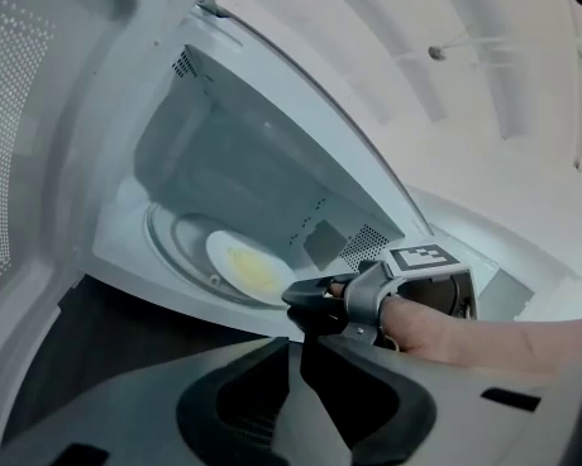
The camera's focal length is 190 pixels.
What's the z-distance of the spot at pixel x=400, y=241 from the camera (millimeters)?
Estimated at 226 millimeters.
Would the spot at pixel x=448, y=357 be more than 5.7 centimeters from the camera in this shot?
yep
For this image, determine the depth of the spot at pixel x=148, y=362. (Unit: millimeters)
The depth is 131 millimeters.
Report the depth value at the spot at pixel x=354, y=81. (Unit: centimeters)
348.9 centimeters or so.
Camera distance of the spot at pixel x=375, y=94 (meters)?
It's about 3.453 meters away.
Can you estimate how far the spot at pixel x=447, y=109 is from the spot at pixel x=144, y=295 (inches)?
Looks like 171.7 inches.
